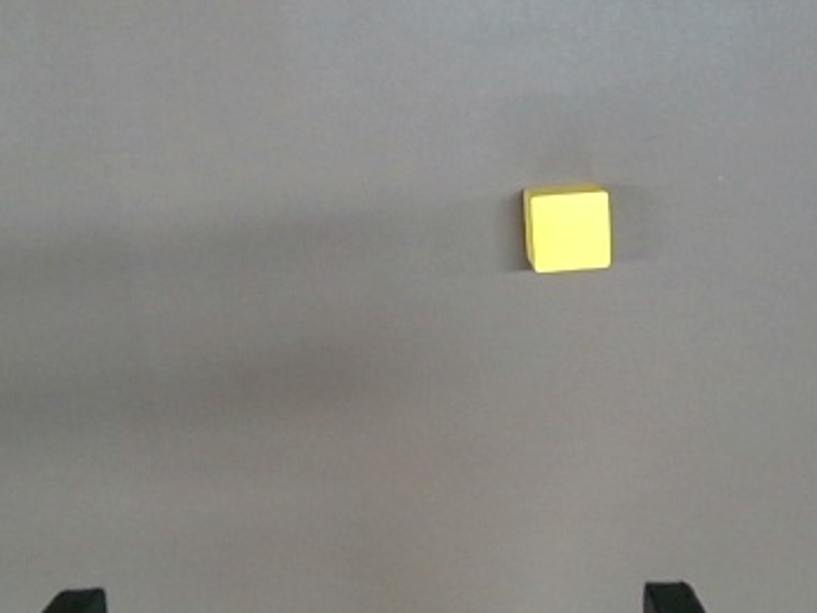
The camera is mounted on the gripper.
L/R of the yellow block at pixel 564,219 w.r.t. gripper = right
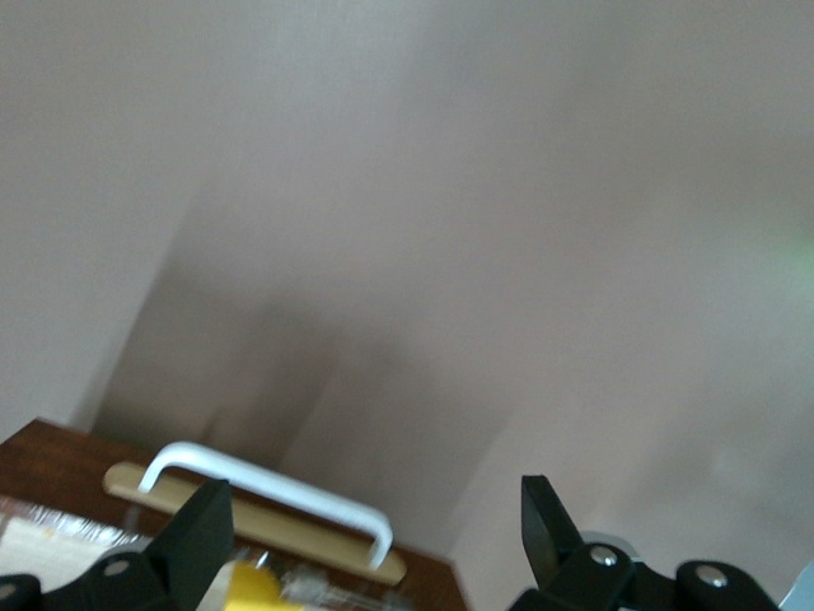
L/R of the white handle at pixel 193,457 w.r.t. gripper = left
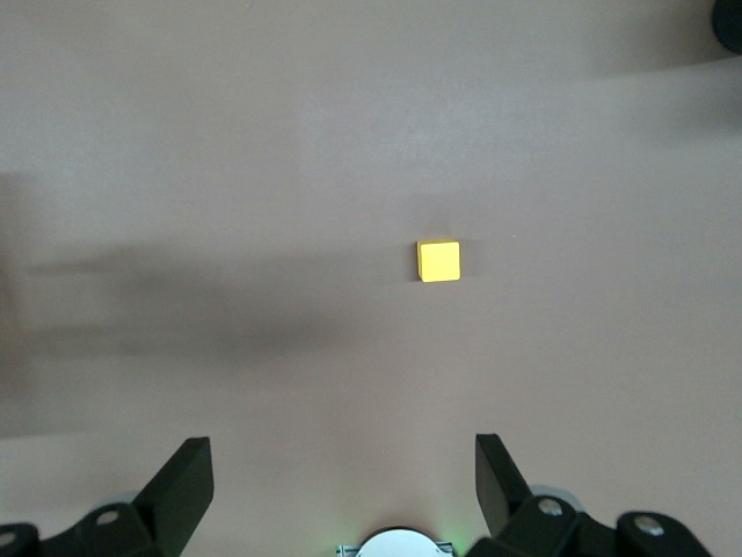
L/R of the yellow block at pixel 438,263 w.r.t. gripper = right
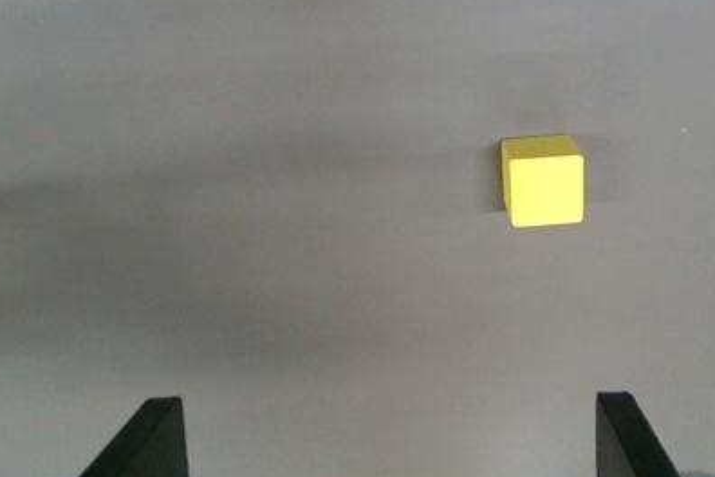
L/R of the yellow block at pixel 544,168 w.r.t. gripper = right
